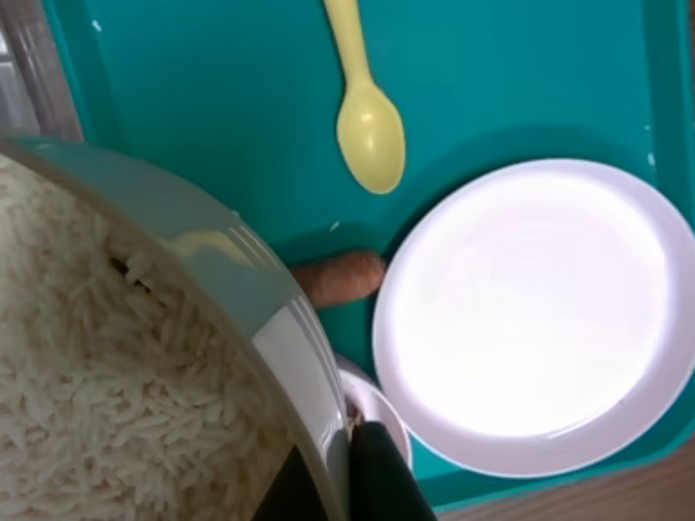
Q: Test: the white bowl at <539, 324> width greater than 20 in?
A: No
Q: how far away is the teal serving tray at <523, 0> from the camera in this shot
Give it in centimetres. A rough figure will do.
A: About 30 cm from the camera.
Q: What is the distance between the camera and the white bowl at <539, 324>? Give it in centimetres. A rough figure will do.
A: The camera is 34 cm from the white bowl at <539, 324>.
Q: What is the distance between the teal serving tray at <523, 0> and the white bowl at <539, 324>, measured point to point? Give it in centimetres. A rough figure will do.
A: approx 18 cm
